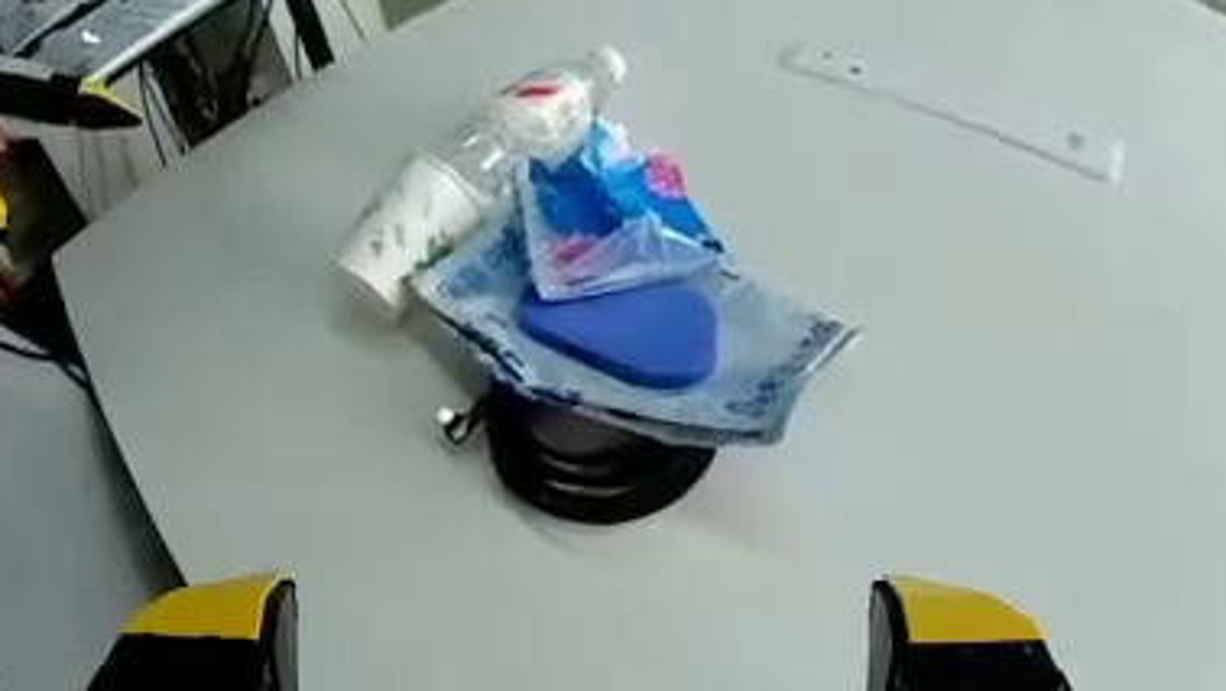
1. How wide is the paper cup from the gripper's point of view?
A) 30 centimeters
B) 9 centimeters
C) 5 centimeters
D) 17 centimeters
C) 5 centimeters
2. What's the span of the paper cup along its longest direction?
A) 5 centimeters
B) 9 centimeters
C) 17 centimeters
B) 9 centimeters
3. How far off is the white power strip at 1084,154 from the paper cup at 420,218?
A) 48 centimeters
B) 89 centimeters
A) 48 centimeters
